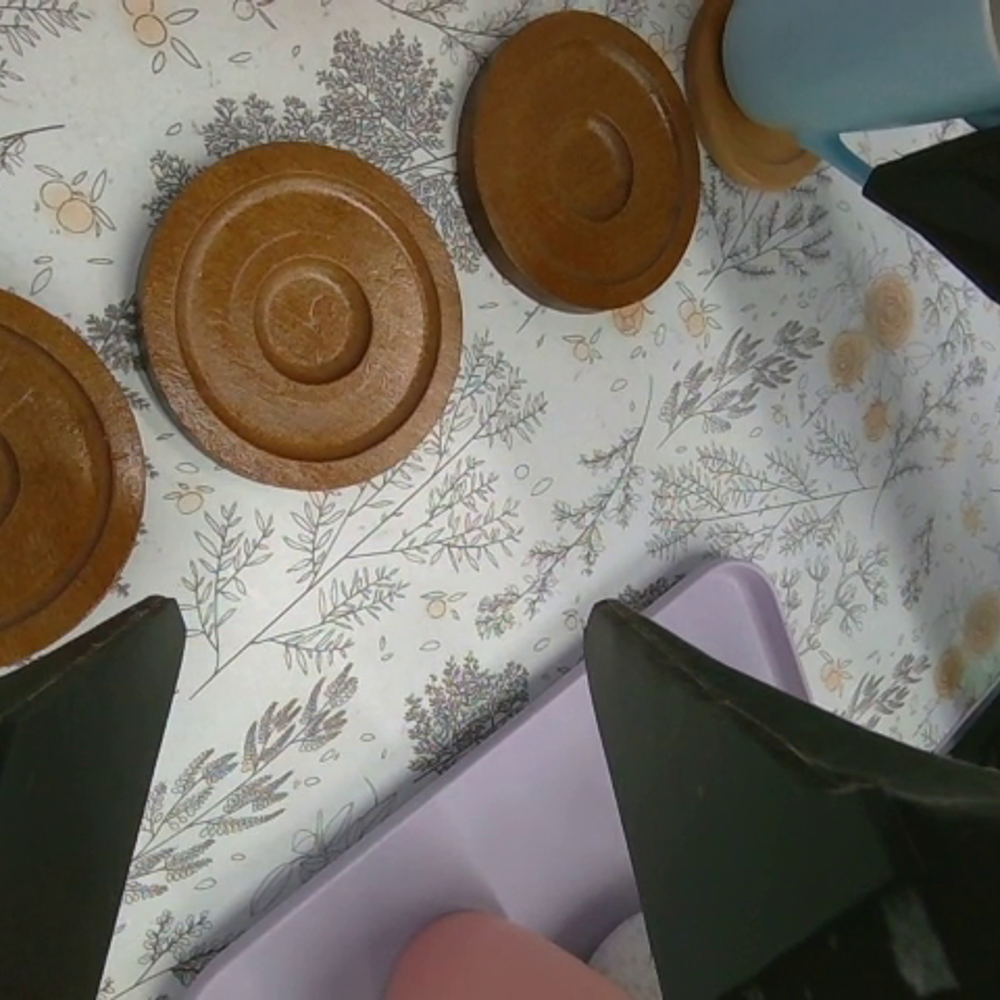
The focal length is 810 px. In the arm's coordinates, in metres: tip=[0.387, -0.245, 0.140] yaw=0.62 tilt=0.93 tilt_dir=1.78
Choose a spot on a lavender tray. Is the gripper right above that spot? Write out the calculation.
Lavender tray: at (513, 838)
Spot straight below the gripper: (203, 553)
Error right in the image ≈ 0.122 m
Error up in the image ≈ -0.120 m
Image right, in the arm's axes = (cos(yaw), sin(yaw)) = (cos(0.62), sin(0.62)) = (0.814, 0.581)
Image up, in the arm's axes = (-sin(yaw), cos(yaw)) = (-0.581, 0.814)
Move = error right * image right + error up * image up = 0.122 * (0.814, 0.581) + (-0.120) * (-0.581, 0.814) = (0.169, -0.027) m
Target = tip + move = (0.387, -0.245) + (0.169, -0.027) = (0.556, -0.272) m
Distance to move = sqrt(0.169^2 + (-0.027)^2) = 0.171 m
Lined up (within 0.02 m)? 0.171 >= 0.02, so no
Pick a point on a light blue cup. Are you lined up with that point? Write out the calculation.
Light blue cup: at (819, 71)
Spot straight below the gripper: (203, 553)
Error right in the image ≈ 0.214 m
Error up in the image ≈ 0.174 m
Image right, in the arm's axes = (cos(yaw), sin(yaw)) = (cos(0.62), sin(0.62)) = (0.814, 0.581)
Image up, in the arm's axes = (-sin(yaw), cos(yaw)) = (-0.581, 0.814)
Move = error right * image right + error up * image up = 0.214 * (0.814, 0.581) + 0.174 * (-0.581, 0.814) = (0.073, 0.266) m
Target = tip + move = (0.387, -0.245) + (0.073, 0.266) = (0.460, 0.021) m
Distance to move = sqrt(0.073^2 + 0.266^2) = 0.276 m
Lined up (within 0.02 m)? 0.276 >= 0.02, so no
